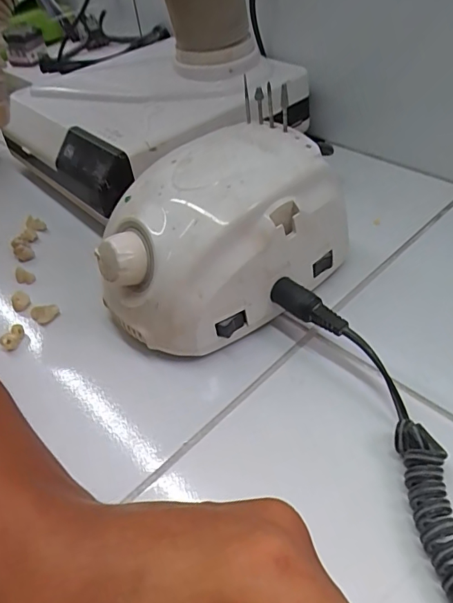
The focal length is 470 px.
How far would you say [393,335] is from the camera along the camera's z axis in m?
0.27

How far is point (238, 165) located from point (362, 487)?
17.4cm

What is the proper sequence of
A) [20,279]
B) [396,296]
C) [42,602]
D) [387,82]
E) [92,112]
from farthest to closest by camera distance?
[387,82] > [92,112] > [20,279] > [396,296] > [42,602]

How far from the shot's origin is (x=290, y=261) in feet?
0.86

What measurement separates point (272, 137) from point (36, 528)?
0.760 ft

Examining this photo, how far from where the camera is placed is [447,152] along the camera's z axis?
1.736ft

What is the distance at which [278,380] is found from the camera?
255mm

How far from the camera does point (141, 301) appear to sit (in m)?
0.26

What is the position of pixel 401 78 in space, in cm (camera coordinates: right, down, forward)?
(17.6, -22.5, 47.3)

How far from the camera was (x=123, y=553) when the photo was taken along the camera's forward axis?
13.4 cm

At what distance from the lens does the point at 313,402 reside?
243mm

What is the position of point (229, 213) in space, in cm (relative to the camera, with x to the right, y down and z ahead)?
(0.2, -4.5, 24.2)

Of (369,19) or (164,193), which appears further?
(369,19)

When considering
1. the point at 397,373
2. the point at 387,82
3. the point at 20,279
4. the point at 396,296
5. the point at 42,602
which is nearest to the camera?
the point at 42,602

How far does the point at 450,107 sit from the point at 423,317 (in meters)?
0.34

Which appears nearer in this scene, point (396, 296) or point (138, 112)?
point (396, 296)

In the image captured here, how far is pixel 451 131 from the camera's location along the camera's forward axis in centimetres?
51.8

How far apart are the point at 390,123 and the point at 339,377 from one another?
348 millimetres

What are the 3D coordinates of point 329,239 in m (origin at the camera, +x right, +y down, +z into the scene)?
(0.061, -0.037, 0.281)

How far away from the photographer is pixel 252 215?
0.24 meters

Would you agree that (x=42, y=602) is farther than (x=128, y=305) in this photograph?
No

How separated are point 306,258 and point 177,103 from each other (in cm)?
18.5

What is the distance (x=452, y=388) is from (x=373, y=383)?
0.04 meters
